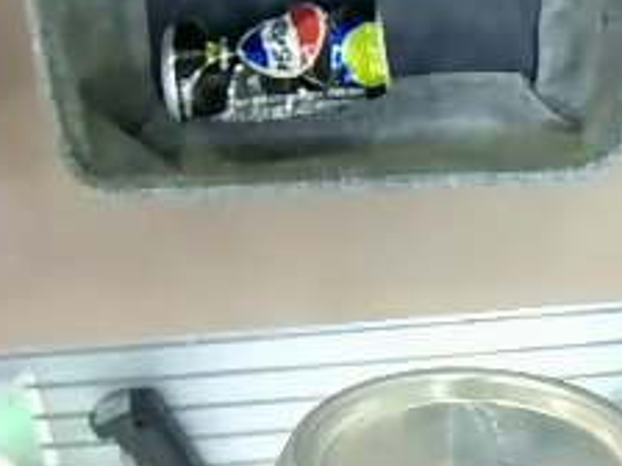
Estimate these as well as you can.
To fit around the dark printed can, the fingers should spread 5.0 centimeters.
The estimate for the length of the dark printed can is 11.1 centimeters.
